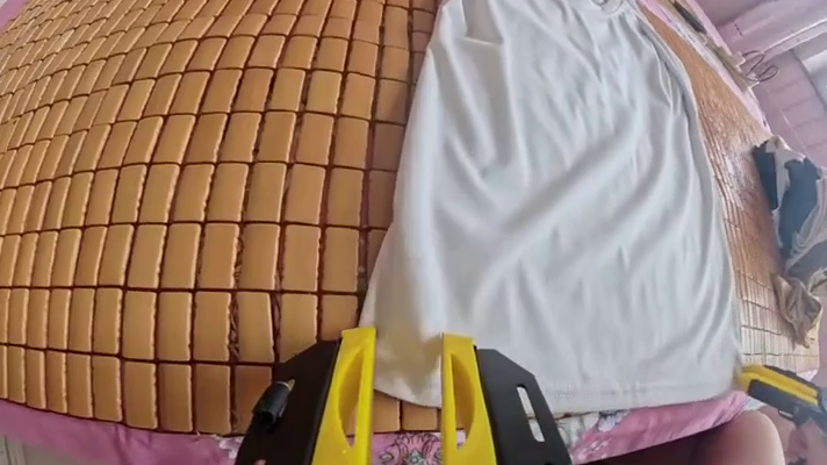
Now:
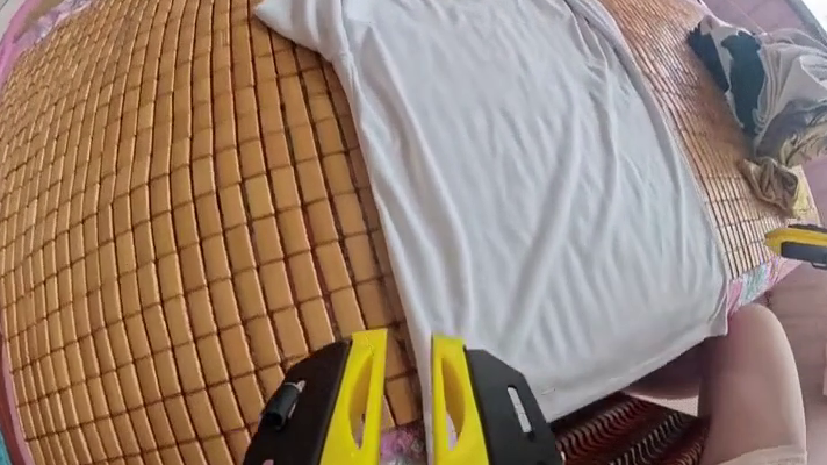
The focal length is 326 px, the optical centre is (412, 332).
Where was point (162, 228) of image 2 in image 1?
[191, 85]
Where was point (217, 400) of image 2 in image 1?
[166, 312]
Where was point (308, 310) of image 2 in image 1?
[332, 237]
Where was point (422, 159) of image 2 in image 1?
[516, 132]
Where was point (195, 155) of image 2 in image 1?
[267, 31]
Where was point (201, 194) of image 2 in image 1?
[256, 66]
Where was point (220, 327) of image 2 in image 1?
[208, 217]
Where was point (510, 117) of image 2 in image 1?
[602, 138]
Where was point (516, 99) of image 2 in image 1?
[610, 125]
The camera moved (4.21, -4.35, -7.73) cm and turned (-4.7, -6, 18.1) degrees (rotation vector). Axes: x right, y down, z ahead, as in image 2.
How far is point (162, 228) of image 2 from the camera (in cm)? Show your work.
Same point in image 1: (191, 85)
Lens distortion: too large to triangulate
Depth ≈ 25.9 cm
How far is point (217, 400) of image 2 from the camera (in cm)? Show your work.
Same point in image 1: (166, 312)
Lens distortion: too large to triangulate
Depth ≈ 26.5 cm
